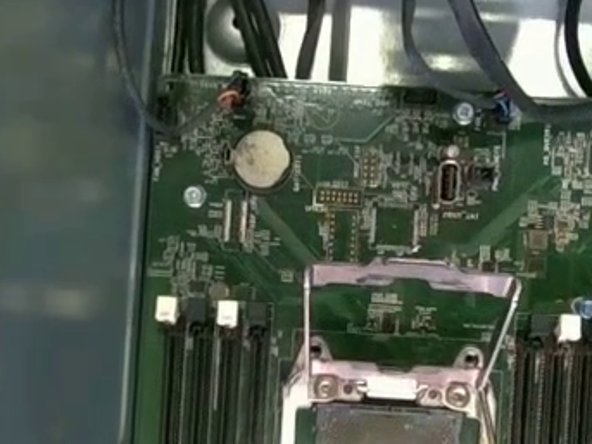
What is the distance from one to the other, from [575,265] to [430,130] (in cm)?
7.1

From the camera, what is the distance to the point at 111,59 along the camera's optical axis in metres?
0.213

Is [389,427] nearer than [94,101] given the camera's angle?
No

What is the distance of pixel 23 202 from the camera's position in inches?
6.07

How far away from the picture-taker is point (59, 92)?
17.2cm

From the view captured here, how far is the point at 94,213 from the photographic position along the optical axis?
0.662ft

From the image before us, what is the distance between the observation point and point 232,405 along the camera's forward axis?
240 millimetres

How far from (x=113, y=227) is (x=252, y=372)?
6.9 cm

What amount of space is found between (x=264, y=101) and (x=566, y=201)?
0.114 metres

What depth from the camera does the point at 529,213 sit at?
24.2 centimetres

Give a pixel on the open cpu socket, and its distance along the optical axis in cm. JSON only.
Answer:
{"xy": [380, 434], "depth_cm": 23.6}

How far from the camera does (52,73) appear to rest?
166 millimetres

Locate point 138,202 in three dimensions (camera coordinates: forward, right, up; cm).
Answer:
(24.5, -5.5, 0.6)

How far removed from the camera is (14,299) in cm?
15.4

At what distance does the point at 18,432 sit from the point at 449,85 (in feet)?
0.609

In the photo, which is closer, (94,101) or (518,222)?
(94,101)

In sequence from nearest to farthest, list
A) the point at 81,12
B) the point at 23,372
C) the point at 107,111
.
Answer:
the point at 23,372, the point at 81,12, the point at 107,111

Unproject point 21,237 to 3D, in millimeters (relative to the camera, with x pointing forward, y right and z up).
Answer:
(155, -61, -4)
